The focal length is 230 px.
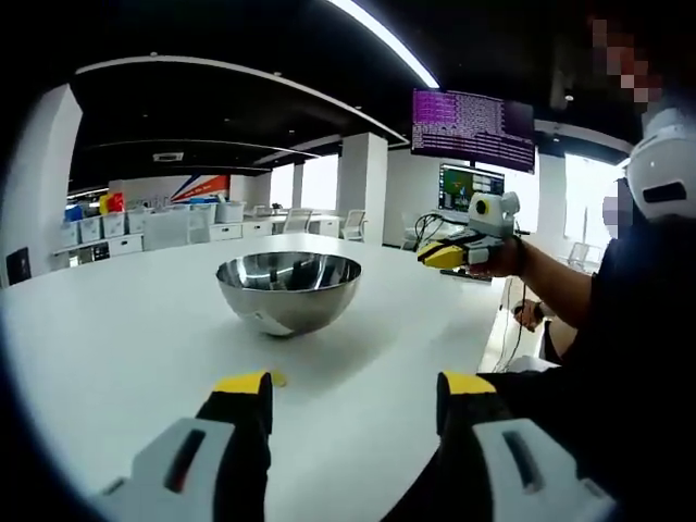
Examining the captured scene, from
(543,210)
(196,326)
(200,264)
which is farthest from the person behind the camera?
(543,210)

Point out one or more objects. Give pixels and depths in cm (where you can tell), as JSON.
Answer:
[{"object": "stainless steel bowl", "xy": [288, 291]}, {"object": "yellow QQ candy", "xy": [278, 378], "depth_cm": 20.6}, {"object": "white table", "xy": [120, 337]}]

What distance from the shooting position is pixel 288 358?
0.245 metres

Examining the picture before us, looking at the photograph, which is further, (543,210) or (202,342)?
(543,210)

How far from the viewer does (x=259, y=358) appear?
23.7 cm

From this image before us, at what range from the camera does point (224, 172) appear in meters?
5.598

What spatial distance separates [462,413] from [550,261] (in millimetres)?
392

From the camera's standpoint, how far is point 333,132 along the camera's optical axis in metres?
4.475

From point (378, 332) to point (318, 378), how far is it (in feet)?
0.421

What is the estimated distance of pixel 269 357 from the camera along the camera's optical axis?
24.2 cm

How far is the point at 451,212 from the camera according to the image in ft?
3.027

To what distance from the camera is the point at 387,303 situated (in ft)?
1.393

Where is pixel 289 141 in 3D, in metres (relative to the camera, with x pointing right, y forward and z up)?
(-1.625, 4.923, 3.050)

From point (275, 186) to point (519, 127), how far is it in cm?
602.3

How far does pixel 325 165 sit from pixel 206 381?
5760mm

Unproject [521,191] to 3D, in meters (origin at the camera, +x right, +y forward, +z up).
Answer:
(3.135, 3.353, 1.393)

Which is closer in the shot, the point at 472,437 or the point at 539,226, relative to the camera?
the point at 472,437

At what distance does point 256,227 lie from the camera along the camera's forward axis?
2537mm
